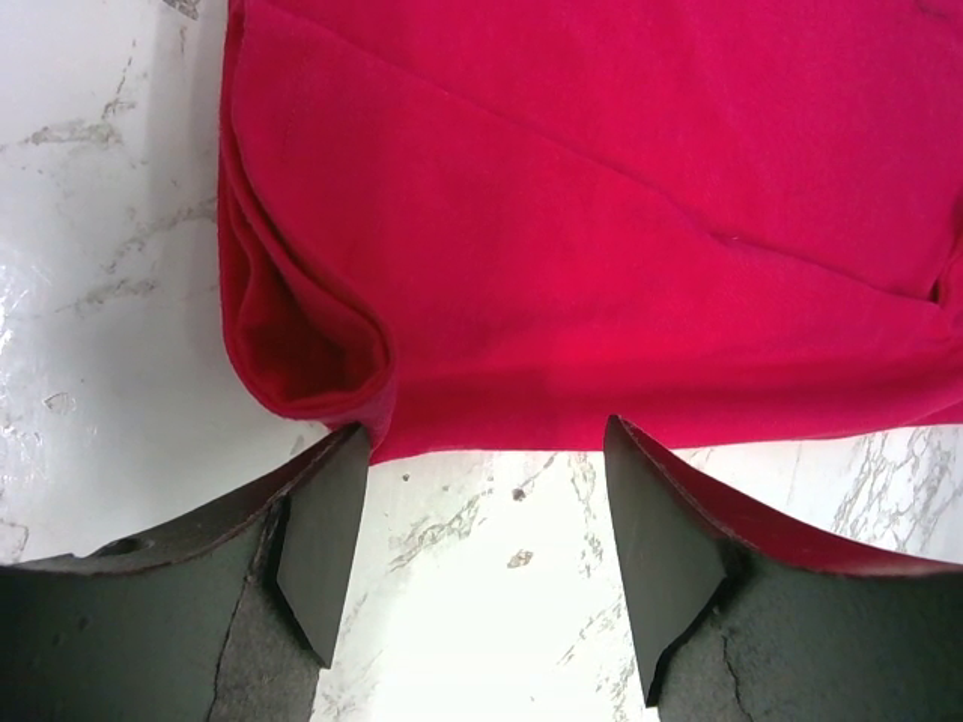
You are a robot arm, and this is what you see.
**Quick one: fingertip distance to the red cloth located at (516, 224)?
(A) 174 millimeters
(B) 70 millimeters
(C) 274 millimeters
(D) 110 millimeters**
(B) 70 millimeters

